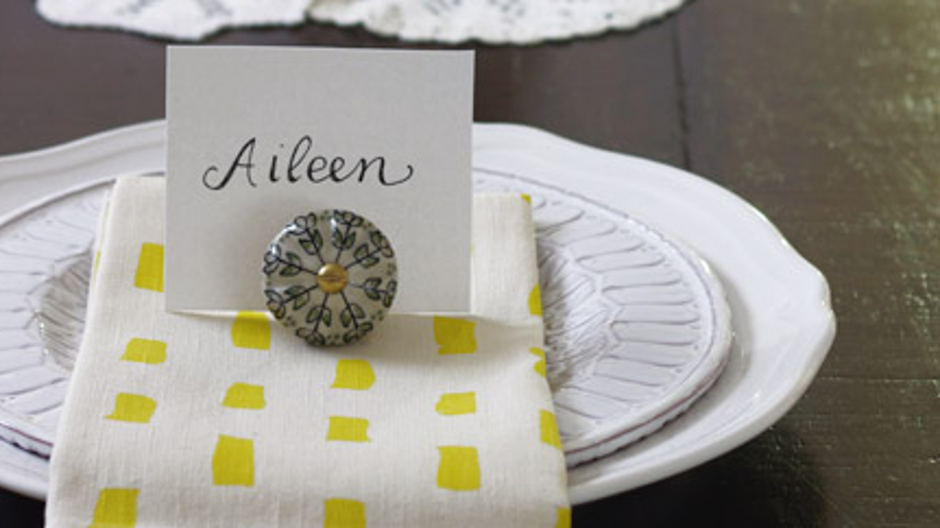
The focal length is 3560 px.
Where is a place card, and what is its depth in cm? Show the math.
Location: (317, 162)
Edge pixels: (166, 173), (472, 156)
Size in pixels = sqrt((472 - 166)**2 + (173 - 156)**2) = 306 px
Actual size ~ 8.4 cm
Depth = focal length * actual size / size in pixels = 3560 * 8.4 / 306 = 97.7 cm
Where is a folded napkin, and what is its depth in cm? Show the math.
Location: (308, 483)
Edge pixels: (55, 474), (565, 492)
Size in pixels = sqrt((565 - 55)**2 + (492 - 474)**2) = 510 px
Actual size ~ 13.2 cm
Depth = focal length * actual size / size in pixels = 3560 * 13.2 / 510 = 92.1 cm
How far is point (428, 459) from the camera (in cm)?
92.9
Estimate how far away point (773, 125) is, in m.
1.20
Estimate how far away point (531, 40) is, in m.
1.26
